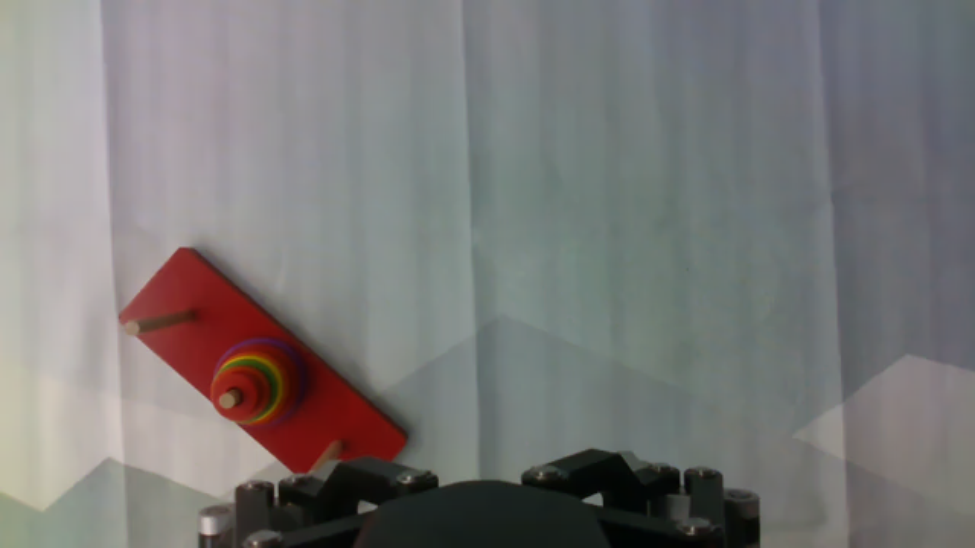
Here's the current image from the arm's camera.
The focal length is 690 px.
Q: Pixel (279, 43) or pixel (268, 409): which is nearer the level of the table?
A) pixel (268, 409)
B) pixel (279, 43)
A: B) pixel (279, 43)
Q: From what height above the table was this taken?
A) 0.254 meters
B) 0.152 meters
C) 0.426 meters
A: C) 0.426 meters
